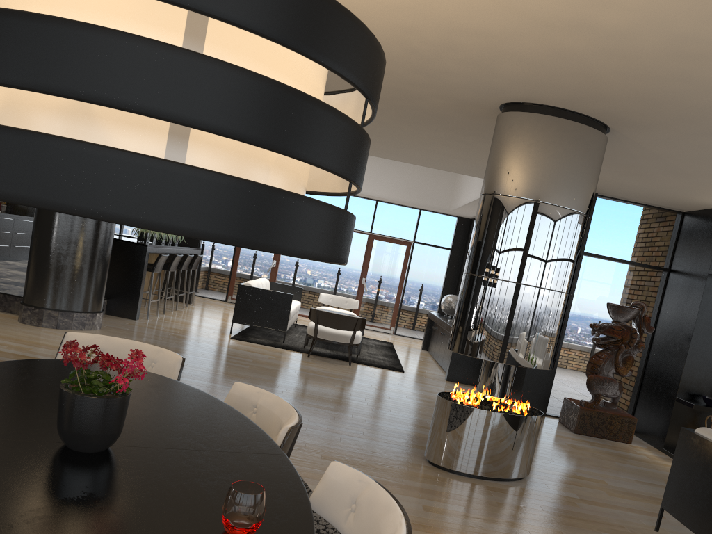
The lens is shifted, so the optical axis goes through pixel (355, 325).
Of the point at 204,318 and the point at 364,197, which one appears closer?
the point at 204,318

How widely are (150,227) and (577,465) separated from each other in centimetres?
561

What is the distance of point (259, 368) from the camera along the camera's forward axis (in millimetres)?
6978

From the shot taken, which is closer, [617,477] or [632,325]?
[617,477]

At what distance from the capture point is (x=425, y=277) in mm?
13163

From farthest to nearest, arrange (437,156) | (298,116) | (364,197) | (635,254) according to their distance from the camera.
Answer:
(364,197) → (635,254) → (437,156) → (298,116)

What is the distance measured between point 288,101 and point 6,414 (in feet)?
5.46

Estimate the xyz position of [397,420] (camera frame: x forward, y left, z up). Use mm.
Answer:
(5883, -396, -906)

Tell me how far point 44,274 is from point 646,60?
620 cm

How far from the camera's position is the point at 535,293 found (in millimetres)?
4438

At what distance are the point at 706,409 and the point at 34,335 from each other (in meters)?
7.05

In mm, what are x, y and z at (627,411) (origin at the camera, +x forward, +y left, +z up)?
(7633, -3377, -1063)

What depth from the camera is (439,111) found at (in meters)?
5.01

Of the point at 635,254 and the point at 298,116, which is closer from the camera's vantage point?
the point at 298,116

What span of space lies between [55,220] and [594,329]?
6.14 meters

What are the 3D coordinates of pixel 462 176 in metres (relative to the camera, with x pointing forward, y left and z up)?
(11.70, -2.02, 2.85)

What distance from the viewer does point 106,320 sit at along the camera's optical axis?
8.13 m

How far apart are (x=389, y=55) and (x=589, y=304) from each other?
468 cm

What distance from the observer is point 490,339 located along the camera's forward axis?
4459 mm

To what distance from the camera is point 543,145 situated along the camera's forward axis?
14.1 feet

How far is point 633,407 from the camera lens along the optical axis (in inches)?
298

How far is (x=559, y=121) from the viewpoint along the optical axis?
4292mm

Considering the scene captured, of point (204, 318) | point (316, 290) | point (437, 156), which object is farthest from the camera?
point (316, 290)
